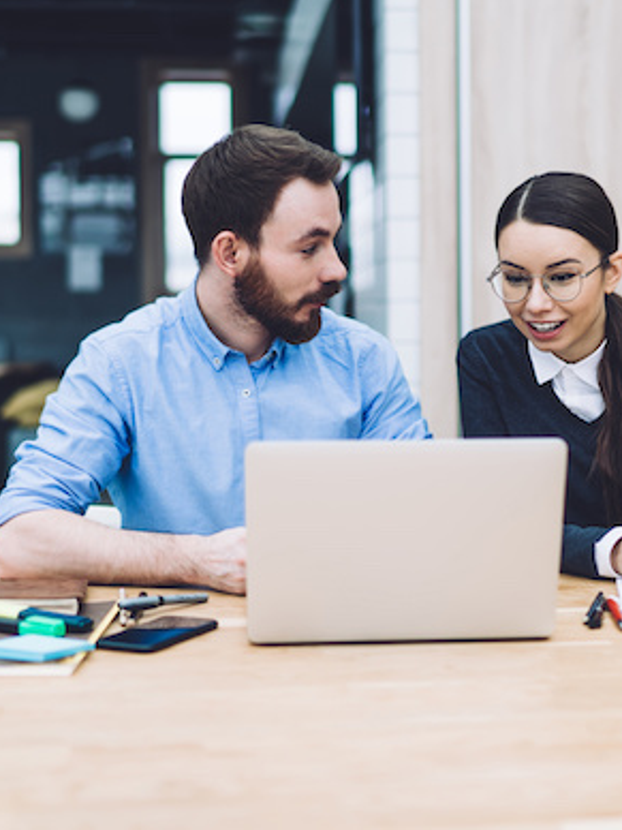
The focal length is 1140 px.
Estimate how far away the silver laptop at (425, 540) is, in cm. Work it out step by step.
Edge pixels: (247, 544), (561, 540)
Physical size parallel to the image plane: about 34.7 cm
Apparent size = sqrt((561 - 247)^2 + (544 - 540)^2) = 314 px
Distance = focal length * physical size / apparent size = 1140 * 34.7 / 314 = 126.0 cm
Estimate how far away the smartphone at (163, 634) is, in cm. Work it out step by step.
Edge pixels: (96, 647), (217, 622)
Physical size parallel to the image plane: about 14.4 cm
Apparent size = sqrt((217 - 96)^2 + (647 - 622)^2) = 124 px
Distance = focal length * physical size / apparent size = 1140 * 14.4 / 124 = 132.4 cm
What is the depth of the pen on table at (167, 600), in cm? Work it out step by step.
Edge pixels: (118, 606), (207, 593)
Physical size parallel to the image plane: about 11.6 cm
Apparent size = sqrt((207 - 118)^2 + (606 - 593)^2) = 90 px
Distance = focal length * physical size / apparent size = 1140 * 11.6 / 90 = 146.9 cm
